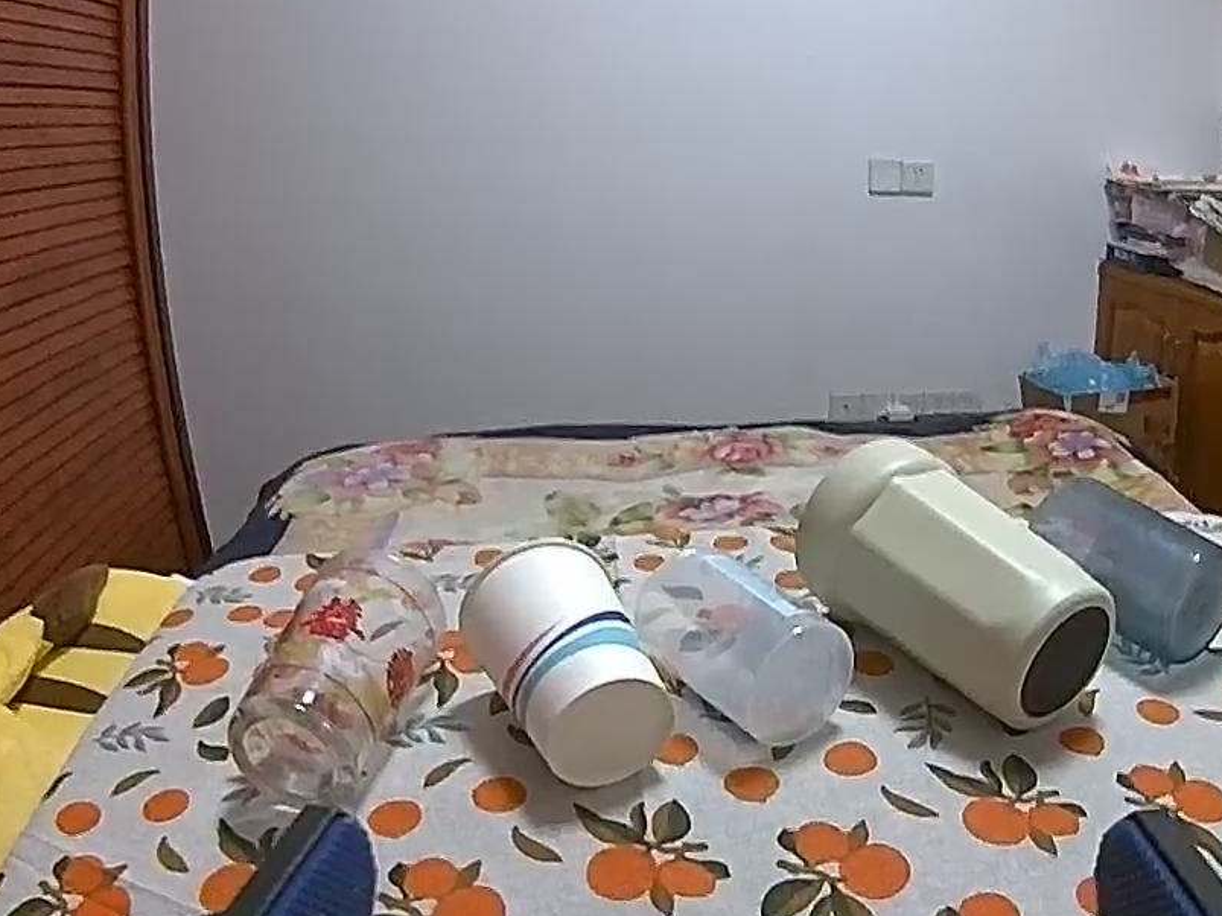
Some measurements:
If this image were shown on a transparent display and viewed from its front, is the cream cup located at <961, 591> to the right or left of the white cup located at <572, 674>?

right

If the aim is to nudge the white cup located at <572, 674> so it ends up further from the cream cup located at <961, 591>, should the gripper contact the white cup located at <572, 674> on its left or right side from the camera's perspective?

right

